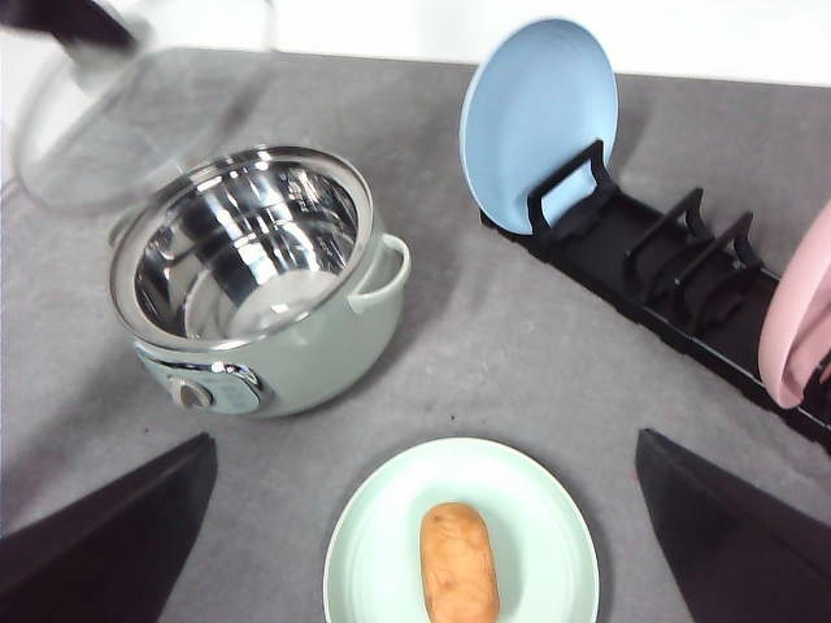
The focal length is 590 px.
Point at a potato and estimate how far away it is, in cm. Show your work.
Location: (457, 557)
Edge pixels: (420, 569), (492, 559)
Apparent size = sqrt((492 - 420)^2 + (569 - 559)^2) = 73 px
Physical size ≈ 5.0 cm
Distance from the camera = focal length * physical size / apparent size = 590 * 5.0 / 73 = 40.4 cm
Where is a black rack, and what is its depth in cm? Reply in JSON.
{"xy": [696, 286], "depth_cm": 53.6}
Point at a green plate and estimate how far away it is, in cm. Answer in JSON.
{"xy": [540, 541], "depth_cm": 44.4}
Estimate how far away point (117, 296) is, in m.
0.506
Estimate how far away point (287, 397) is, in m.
0.498
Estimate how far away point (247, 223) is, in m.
0.607
